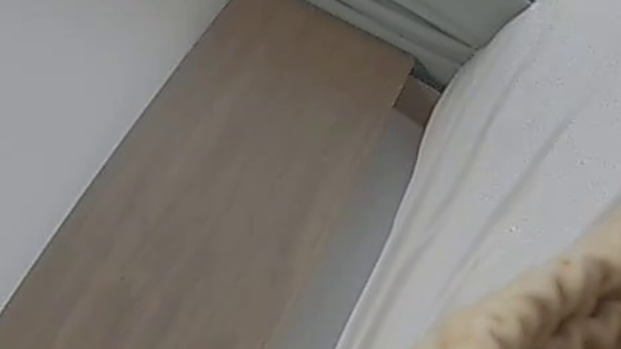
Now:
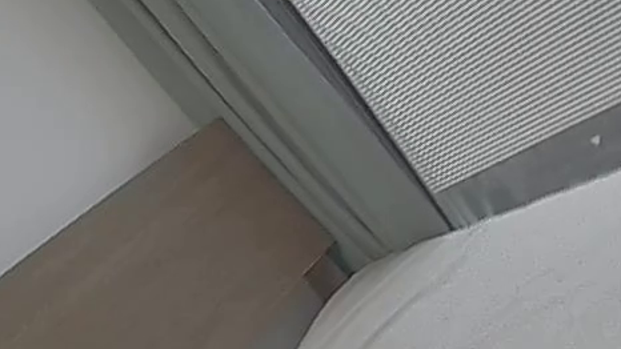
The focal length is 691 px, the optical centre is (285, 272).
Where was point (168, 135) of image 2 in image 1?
[205, 11]
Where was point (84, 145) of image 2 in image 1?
[125, 52]
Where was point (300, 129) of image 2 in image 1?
out of view
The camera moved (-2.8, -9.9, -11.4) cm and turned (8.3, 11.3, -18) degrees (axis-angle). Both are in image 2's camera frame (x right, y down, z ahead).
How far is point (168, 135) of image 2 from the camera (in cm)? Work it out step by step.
In image 1: (205, 11)
Lens distortion: too large to triangulate
Depth by eye ≈ 152.8 cm
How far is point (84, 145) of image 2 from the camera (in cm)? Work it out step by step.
In image 1: (125, 52)
Lens distortion: too large to triangulate
Depth by eye ≈ 138.9 cm
